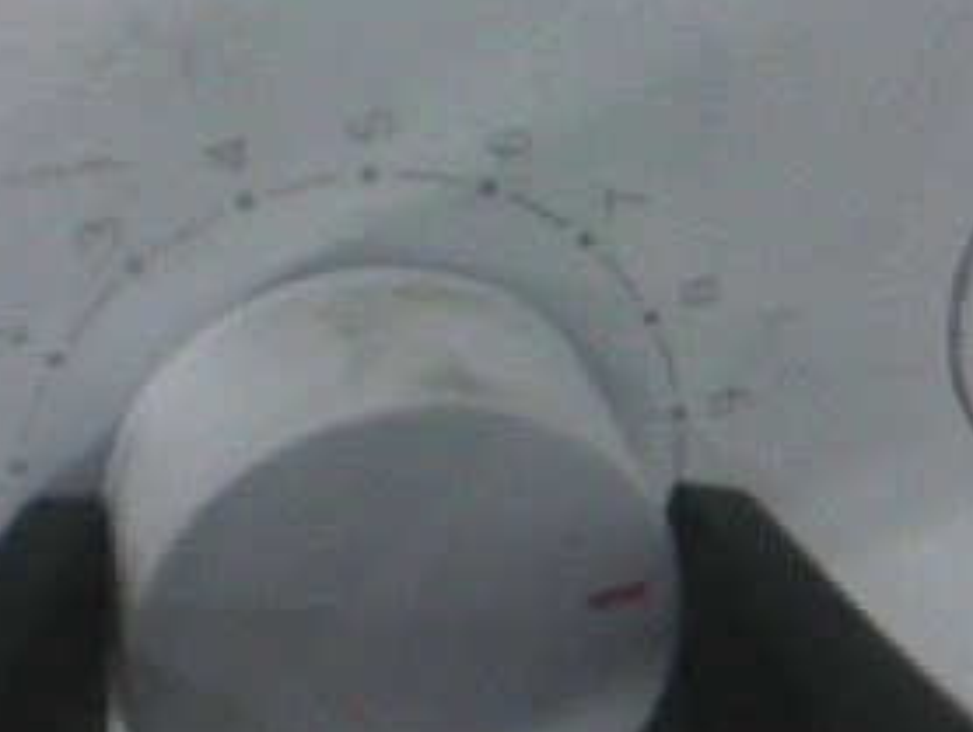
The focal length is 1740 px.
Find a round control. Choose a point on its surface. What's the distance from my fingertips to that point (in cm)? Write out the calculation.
Where the fingertips would meet: at (368, 629), depth ≈ 12.0 cm
Round control: at (400, 558), depth ≈ 10.7 cm
Forward = object depth - fingertip depth = 10.7 - 12.0 = -1.3 cm
Right of the fingertips ≈ 0.2 cm
Down from the fingertips ≈ -0.8 cm
Straight-line distance = sqrt(forward^2 + right^2 + down^2) = sqrt((-1.3)^2 + 0.2^2 + (-0.8)^2) = 1.5 cm
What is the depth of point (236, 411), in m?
0.109
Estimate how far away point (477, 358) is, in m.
0.110
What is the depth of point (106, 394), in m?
0.119
